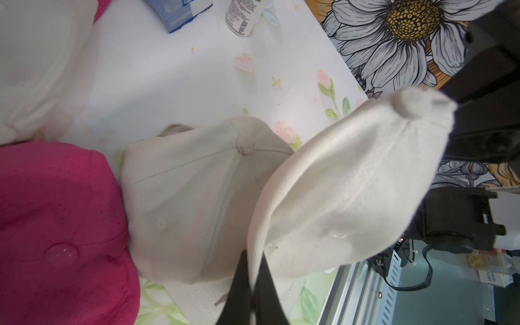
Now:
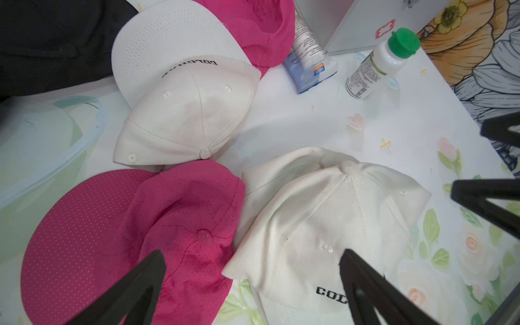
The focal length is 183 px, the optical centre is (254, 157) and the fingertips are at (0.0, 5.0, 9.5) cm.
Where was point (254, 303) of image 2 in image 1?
[167, 297]
